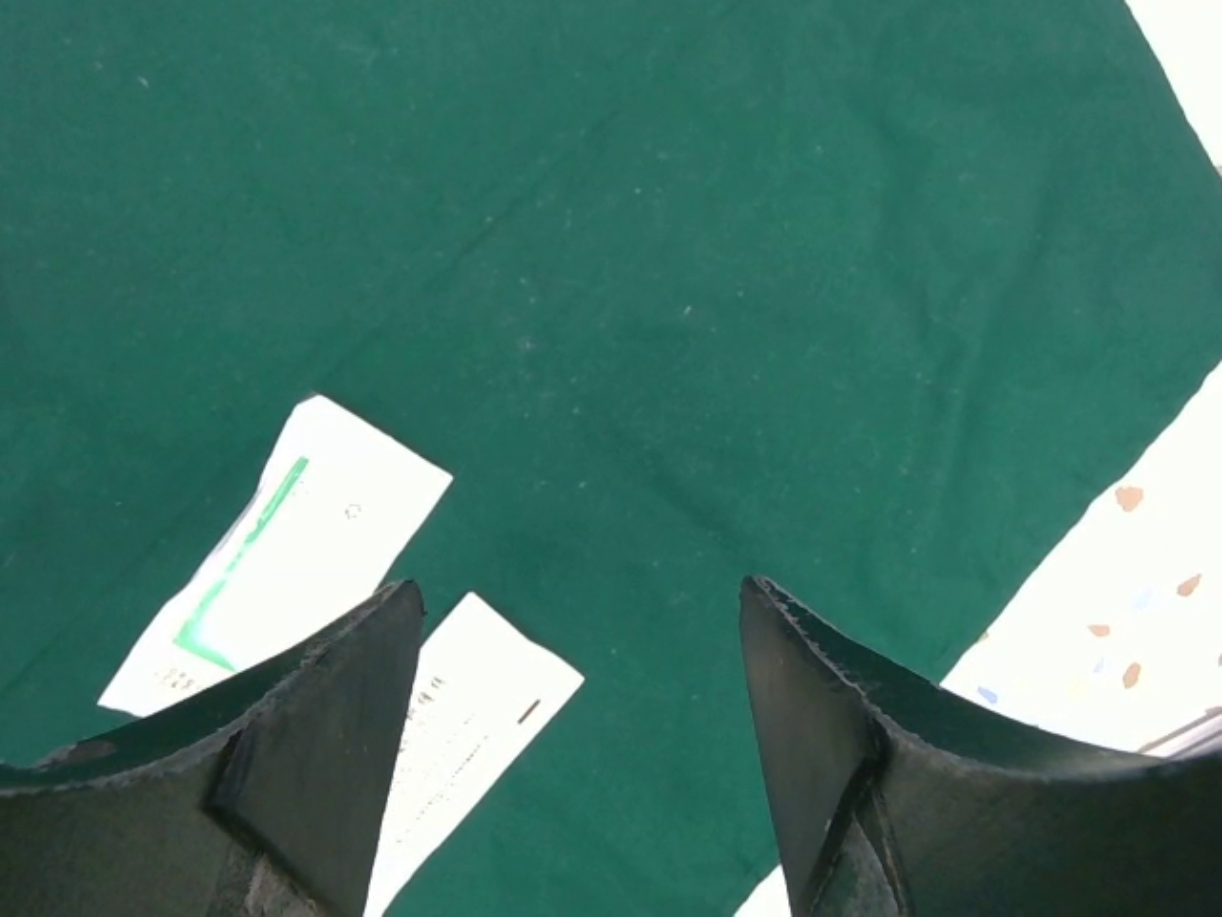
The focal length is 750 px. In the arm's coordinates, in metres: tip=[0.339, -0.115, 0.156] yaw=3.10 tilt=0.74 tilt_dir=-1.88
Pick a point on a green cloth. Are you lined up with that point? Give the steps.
Green cloth: at (812, 295)
Going straight down, the gripper lands at: (507, 481)
Error right in the image ≈ 0.125 m
Error up in the image ≈ 0.072 m
Image right, in the arm's axes = (cos(yaw), sin(yaw)) = (cos(3.10), sin(3.10)) = (-0.999, 0.042)
Image up, in the arm's axes = (-sin(yaw), cos(yaw)) = (-0.042, -0.999)
Move = error right × image right + error up × image up = 0.125 × (-0.999, 0.042) + 0.072 × (-0.042, -0.999) = (-0.128, -0.067) m
Target = tip + move = (0.339, -0.115) + (-0.128, -0.067) = (0.211, -0.182) m
Distance to move = √((-0.128)² + (-0.067)²) = 0.144 m
Lined up (within 0.02 m)? 0.144 ≥ 0.02, so no
